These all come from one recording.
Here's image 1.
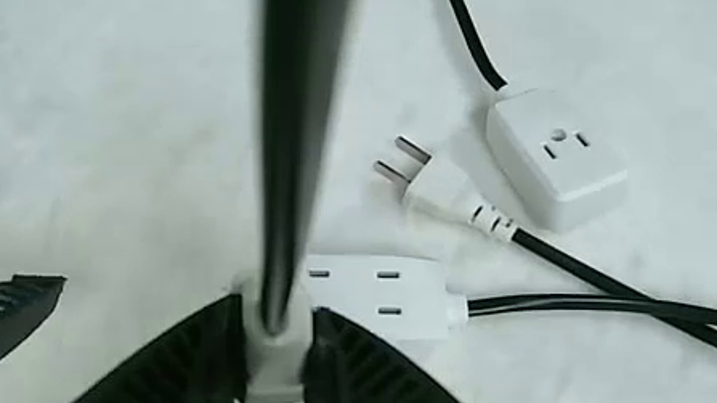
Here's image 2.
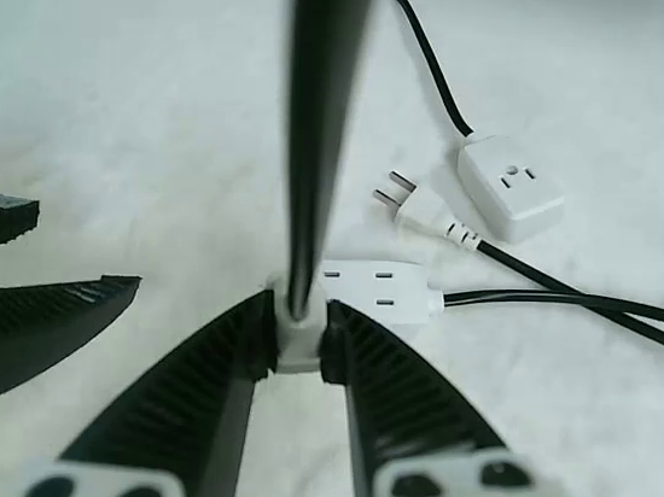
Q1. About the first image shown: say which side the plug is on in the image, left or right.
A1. right

